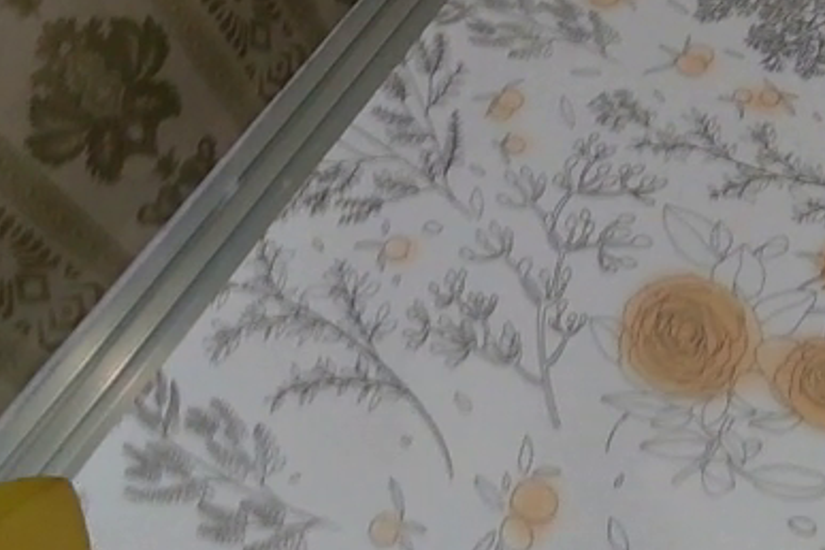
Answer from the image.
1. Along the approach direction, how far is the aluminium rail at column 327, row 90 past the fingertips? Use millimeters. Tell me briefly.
Close to 242mm.
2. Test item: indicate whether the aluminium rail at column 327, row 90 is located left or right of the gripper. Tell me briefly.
Left, judging by the image.
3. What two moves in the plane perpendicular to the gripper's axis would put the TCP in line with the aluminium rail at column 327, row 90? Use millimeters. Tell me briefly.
Move the gripper 64mm left and 27mm down.
